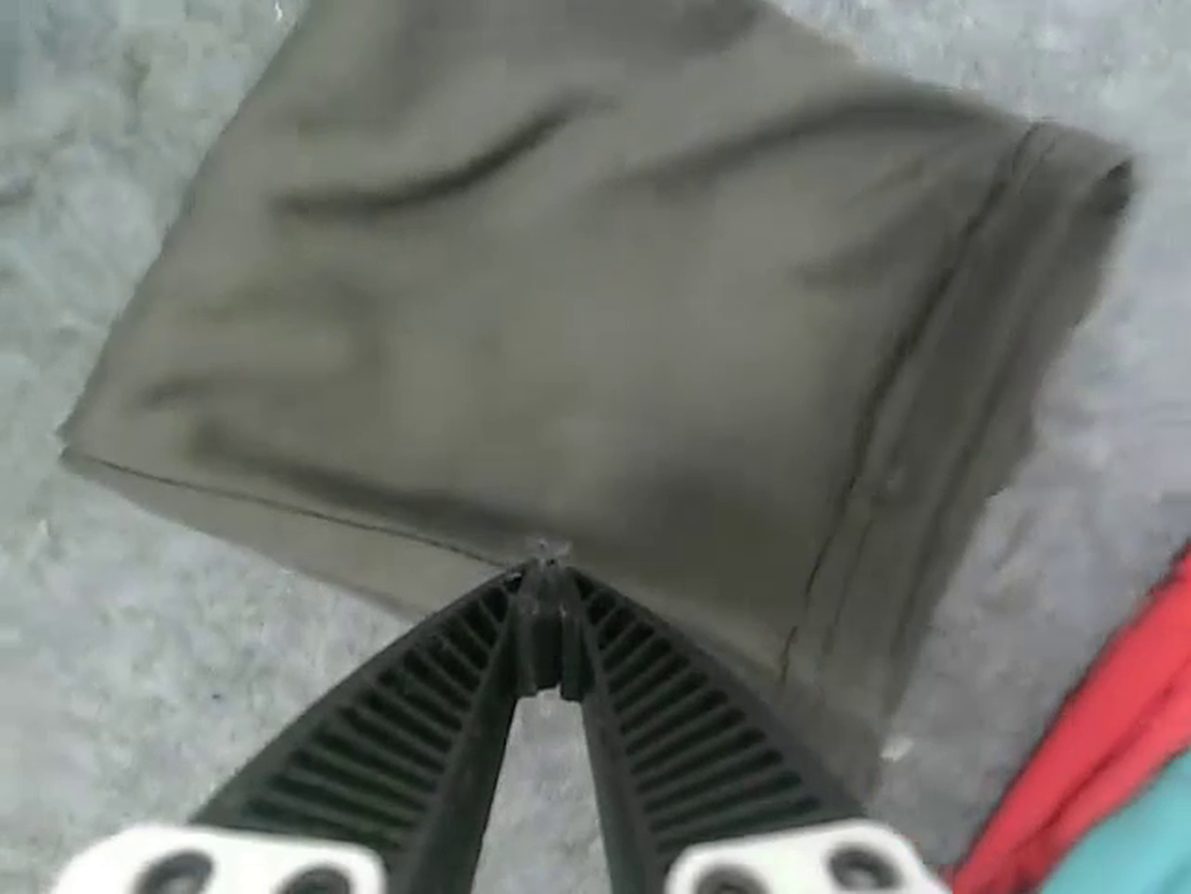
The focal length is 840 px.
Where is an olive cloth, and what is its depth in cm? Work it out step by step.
Location: (680, 293)
Opposite edges: (206, 157), (1003, 475)
Span in the image = sqrt((1003 - 206)^2 + (475 - 157)^2) = 858 px
Physical span: about 19.2 cm
Depth = focal length * physical span / span in the image = 840 * 19.2 / 858 = 18.8 cm
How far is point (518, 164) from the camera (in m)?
0.182
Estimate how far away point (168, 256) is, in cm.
17.1
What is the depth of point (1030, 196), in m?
0.202
